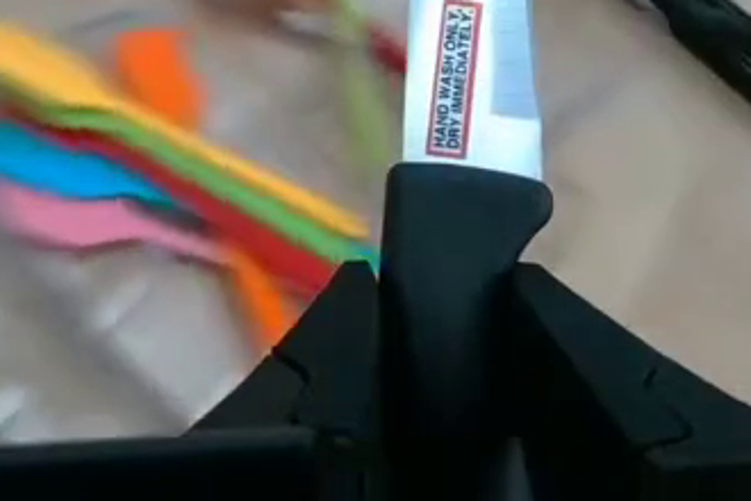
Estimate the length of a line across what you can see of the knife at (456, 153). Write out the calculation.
Real size ≈ 1.8 cm
Edge pixels: (403, 151), (539, 158)
Apparent size = √((539 - 403)² + (158 - 151)²) = 136 px
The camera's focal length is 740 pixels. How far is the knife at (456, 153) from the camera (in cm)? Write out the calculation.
Depth = focal length × real size / apparent size = 740 × 1.8 / 136 = 9.8 cm
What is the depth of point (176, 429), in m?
0.303
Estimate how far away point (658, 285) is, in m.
0.455
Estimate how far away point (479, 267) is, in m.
0.091
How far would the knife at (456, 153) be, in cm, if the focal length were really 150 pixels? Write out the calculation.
Depth = focal length × real size / apparent size = 150 × 1.8 / 136 = 2.0 cm
